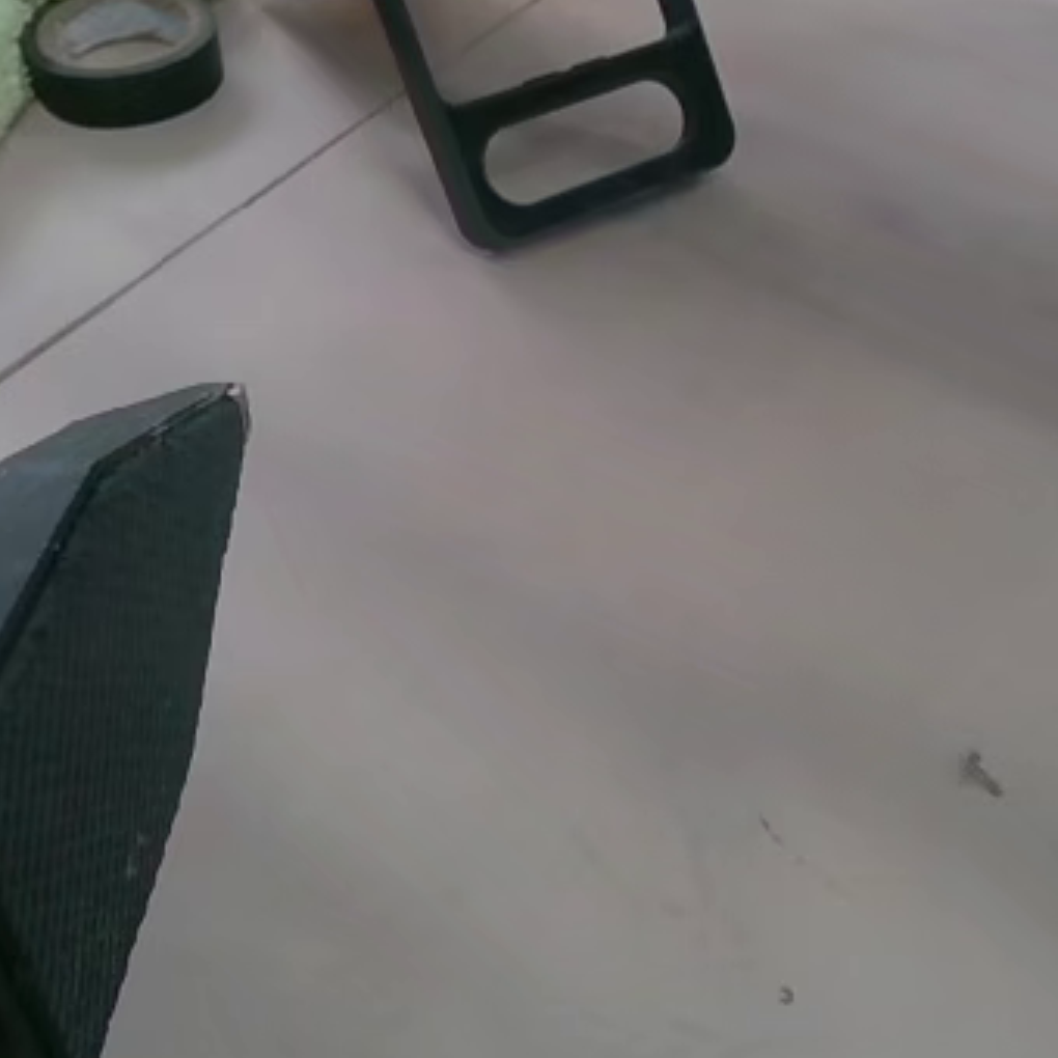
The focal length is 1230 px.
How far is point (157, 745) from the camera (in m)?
0.080
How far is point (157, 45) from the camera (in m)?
0.332
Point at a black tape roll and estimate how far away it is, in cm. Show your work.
Position in the image: (119, 54)
Opposite edges: (30, 74), (216, 36)
Apparent size = √((216 - 30)² + (74 - 36)²) = 190 px
True size ≈ 4.8 cm
Distance from the camera = focal length × true size / apparent size = 1230 × 4.8 / 190 = 31.1 cm
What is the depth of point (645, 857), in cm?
19.2
